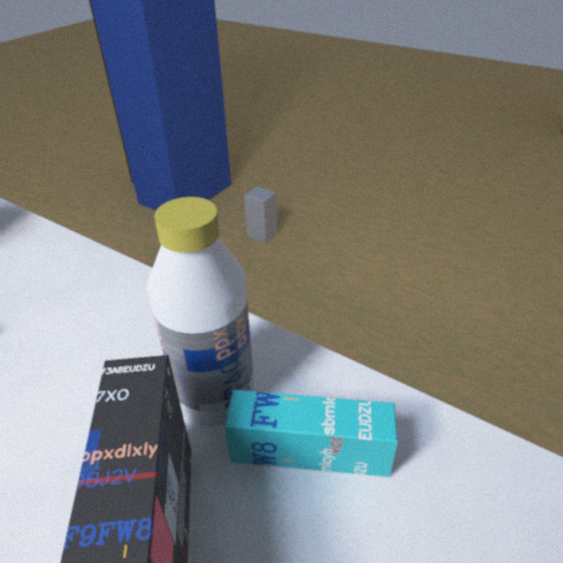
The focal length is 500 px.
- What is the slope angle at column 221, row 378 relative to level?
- 90 degrees
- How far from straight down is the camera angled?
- 50 degrees
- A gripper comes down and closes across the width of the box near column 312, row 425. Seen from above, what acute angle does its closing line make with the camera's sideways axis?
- 83 degrees
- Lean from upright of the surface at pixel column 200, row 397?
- 0 degrees
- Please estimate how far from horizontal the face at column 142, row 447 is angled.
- 0 degrees
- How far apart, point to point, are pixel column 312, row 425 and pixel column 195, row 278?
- 4 inches
